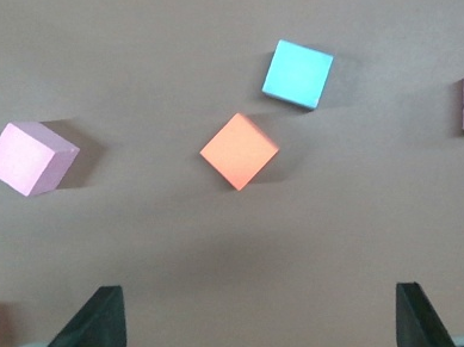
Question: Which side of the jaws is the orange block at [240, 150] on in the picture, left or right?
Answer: Left.

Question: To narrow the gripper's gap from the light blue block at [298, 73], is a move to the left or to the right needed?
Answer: Right.

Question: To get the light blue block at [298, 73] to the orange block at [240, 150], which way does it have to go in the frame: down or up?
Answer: Down.

